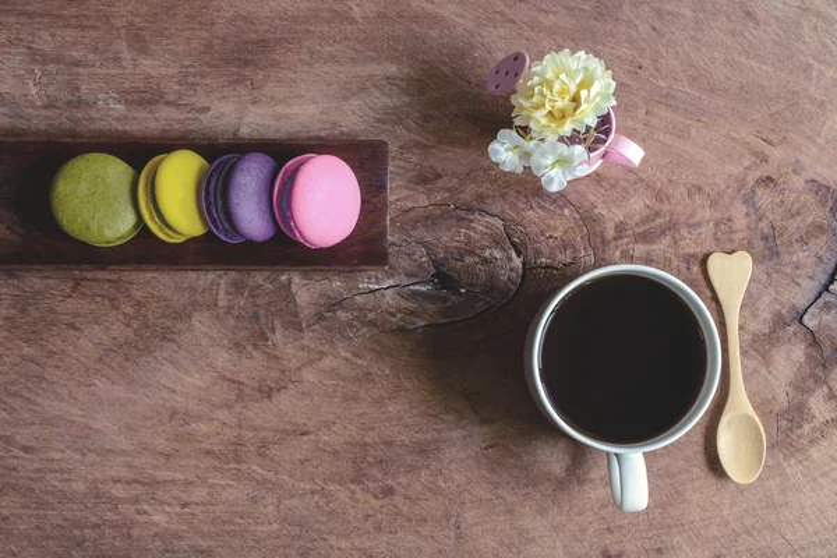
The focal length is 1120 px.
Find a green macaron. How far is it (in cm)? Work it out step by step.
Position in the image: (96, 200)
Opposite edges: (69, 161), (126, 240)
Apparent size = √((126 - 69)² + (240 - 161)²) = 97 px
Real size ≈ 4.5 cm
Distance from the camera = focal length × real size / apparent size = 1120 × 4.5 / 97 = 52.0 cm
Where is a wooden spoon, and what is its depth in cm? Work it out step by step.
Position in the image: (737, 409)
Opposite edges: (728, 255), (745, 481)
Apparent size = √((745 - 728)² + (481 - 255)²) = 227 px
Real size ≈ 11.3 cm
Distance from the camera = focal length × real size / apparent size = 1120 × 11.3 / 227 = 55.8 cm
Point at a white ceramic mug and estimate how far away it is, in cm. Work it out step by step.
Position in the image: (628, 452)
Opposite edges: (625, 265), (628, 511)
Apparent size = √((628 - 625)² + (511 - 265)²) = 246 px
Real size ≈ 11.2 cm
Distance from the camera = focal length × real size / apparent size = 1120 × 11.2 / 246 = 51.0 cm
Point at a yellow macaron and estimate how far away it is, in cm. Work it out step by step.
Position in the image: (152, 205)
Opposite edges: (145, 165), (166, 242)
Apparent size = √((166 - 145)² + (242 - 165)²) = 80 px
Real size ≈ 3.7 cm
Distance from the camera = focal length × real size / apparent size = 1120 × 3.7 / 80 = 51.8 cm
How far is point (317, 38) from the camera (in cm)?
55.6
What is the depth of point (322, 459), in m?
0.56
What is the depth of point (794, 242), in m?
0.56
